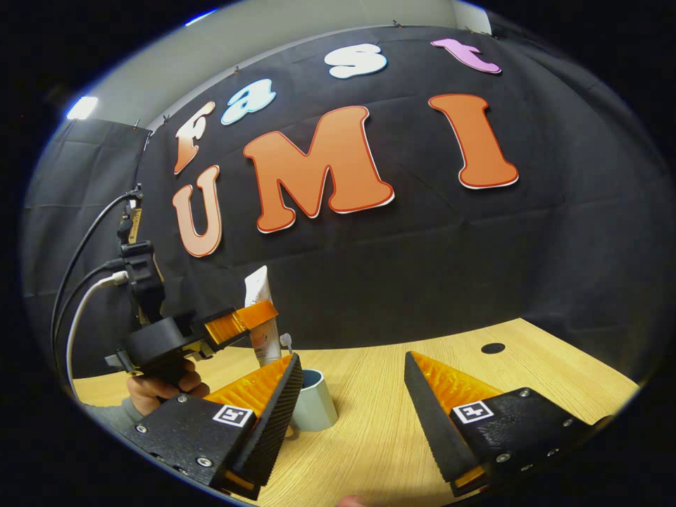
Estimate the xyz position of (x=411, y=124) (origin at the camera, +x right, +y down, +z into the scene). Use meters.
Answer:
(0.173, -0.356, 0.446)

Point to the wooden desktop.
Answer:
(459, 366)

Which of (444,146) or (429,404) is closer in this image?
(429,404)

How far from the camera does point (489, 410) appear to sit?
0.053 m

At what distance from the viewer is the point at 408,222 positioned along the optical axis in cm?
49.2

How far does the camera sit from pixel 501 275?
43.9 cm

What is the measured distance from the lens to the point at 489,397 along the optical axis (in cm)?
6.7

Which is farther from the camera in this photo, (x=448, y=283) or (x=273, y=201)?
(x=273, y=201)

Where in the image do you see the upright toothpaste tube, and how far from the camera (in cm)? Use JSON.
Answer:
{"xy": [266, 346], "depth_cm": 22.8}

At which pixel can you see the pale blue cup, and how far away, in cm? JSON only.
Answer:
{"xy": [317, 408], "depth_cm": 22.6}

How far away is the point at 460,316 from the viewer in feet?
1.606

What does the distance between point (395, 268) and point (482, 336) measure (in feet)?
0.975

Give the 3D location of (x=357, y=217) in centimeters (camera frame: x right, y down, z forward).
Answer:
(4.5, -9.7, 52.7)

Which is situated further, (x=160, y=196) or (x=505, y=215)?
(x=160, y=196)

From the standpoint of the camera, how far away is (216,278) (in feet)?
2.321

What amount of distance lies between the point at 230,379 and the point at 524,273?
0.804 m

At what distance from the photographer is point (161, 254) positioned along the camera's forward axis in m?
0.815

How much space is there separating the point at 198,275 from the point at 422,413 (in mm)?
868

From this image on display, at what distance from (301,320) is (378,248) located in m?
0.328

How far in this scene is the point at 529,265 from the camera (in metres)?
0.407
